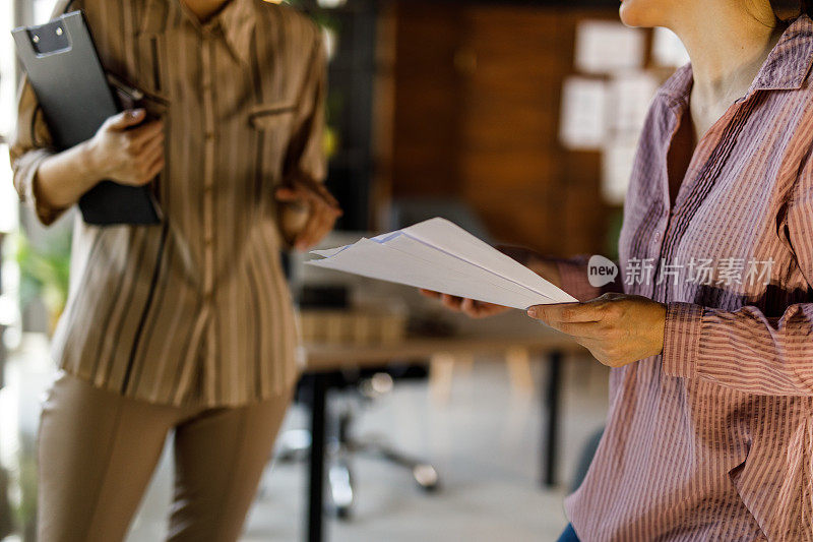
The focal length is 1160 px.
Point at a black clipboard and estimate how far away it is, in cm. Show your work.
Position in the image: (80, 109)
Edge pixels: (46, 23), (127, 223)
Span in the image = √((127 - 46)² + (223 - 23)²) = 216 px
Physical span ≈ 30.0 cm
Depth = focal length · physical span / span in the image = 1160 · 30.0 / 216 = 161.1 cm
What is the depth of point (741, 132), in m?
1.446
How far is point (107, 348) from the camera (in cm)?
167.7
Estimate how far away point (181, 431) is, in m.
1.771
